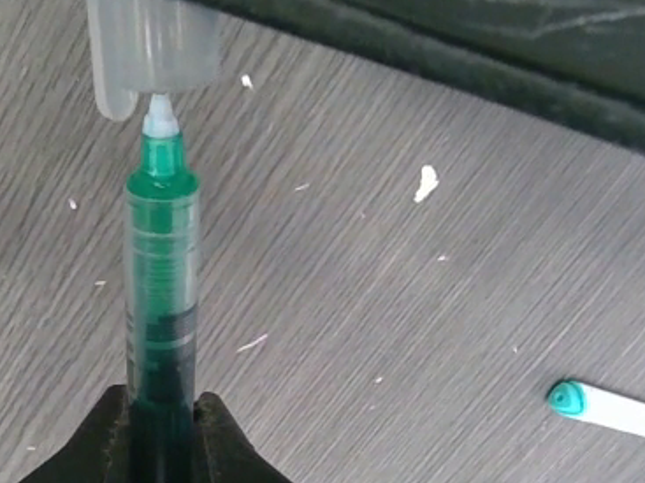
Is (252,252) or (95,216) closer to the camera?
(95,216)

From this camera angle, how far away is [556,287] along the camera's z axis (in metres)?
0.263

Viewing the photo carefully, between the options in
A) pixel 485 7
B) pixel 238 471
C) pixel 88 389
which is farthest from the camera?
pixel 88 389

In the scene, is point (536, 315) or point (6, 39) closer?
point (6, 39)

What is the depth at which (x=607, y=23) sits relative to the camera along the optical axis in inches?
2.88

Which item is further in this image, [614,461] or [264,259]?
[614,461]

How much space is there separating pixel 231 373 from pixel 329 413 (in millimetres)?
43

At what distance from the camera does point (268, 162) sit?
0.192m

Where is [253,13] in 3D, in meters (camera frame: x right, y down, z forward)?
(-0.007, -0.021, 0.072)

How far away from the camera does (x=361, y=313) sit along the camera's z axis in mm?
231

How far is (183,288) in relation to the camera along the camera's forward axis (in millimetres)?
95

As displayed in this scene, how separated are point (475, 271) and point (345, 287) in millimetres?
44

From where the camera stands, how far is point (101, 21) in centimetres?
7.6

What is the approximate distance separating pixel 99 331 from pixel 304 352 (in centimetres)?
6.5

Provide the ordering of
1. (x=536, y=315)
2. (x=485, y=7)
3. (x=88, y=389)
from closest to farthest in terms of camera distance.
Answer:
(x=485, y=7) → (x=88, y=389) → (x=536, y=315)

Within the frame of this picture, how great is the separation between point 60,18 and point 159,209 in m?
0.085

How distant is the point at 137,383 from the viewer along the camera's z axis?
4.00 inches

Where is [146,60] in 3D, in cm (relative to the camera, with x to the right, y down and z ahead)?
(-1.8, -1.8, 7.8)

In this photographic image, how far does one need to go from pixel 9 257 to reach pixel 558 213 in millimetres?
161

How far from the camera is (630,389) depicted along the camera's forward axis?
31.1 centimetres

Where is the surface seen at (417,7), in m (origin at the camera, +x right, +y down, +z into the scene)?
(0.008, -0.021, 0.072)

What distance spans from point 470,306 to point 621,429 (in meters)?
0.116

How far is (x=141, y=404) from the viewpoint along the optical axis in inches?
4.05
